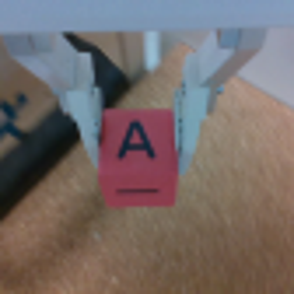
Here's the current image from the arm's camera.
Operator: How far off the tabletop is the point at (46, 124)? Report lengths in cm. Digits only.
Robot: 8.3
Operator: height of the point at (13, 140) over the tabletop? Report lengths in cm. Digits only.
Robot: 9.3
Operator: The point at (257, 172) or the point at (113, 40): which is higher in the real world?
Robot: point at (113, 40)
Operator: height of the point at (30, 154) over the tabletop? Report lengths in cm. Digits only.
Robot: 7.4
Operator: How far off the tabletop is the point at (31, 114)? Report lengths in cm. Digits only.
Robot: 8.6
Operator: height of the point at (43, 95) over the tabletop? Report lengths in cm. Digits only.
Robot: 8.0
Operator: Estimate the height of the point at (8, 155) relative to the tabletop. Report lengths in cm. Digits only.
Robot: 8.9
